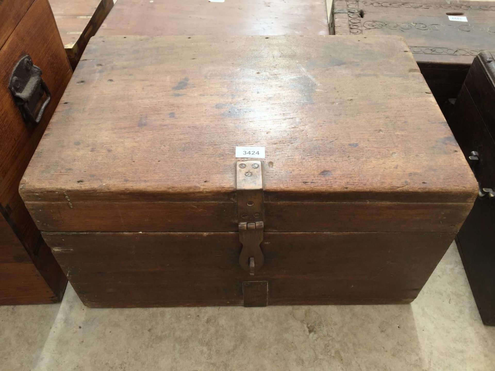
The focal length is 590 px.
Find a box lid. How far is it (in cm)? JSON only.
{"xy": [245, 102], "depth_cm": 91.4}
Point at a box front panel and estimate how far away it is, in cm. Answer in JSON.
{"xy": [225, 277], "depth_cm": 94.7}
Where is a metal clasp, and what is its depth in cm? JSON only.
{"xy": [250, 214], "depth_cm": 82.1}
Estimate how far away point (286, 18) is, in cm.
124.2
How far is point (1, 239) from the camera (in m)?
0.883
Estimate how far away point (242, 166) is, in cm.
81.4
